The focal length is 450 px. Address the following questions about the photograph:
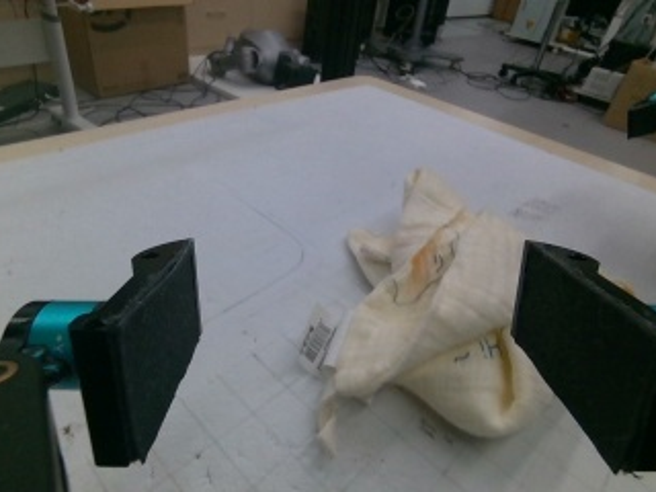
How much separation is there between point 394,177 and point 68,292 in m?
0.264

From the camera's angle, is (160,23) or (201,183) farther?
(160,23)

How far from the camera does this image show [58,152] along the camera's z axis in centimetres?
35.1

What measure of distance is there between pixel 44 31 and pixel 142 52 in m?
0.661

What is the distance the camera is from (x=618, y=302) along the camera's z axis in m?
0.072

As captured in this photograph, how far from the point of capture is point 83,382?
64mm

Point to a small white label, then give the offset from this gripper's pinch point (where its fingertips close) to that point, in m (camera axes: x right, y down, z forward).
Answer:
[320,343], offset (-0.010, 0.042, 0.111)

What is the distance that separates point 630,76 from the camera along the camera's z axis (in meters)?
2.611

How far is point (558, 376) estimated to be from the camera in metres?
0.085

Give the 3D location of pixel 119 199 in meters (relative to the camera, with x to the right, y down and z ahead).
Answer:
(-0.146, -0.032, 0.306)

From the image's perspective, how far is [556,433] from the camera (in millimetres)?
200

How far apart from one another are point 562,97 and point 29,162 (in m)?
3.549

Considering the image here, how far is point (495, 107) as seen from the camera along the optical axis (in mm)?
2792

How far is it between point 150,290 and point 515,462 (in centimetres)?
17.6

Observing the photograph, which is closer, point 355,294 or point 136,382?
point 136,382

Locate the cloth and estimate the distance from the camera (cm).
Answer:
(441, 308), 18.4 cm

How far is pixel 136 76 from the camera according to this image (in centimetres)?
221.5

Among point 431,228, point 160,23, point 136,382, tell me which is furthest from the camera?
point 160,23

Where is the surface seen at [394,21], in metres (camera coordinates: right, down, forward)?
(0.513, -1.744, 3.460)
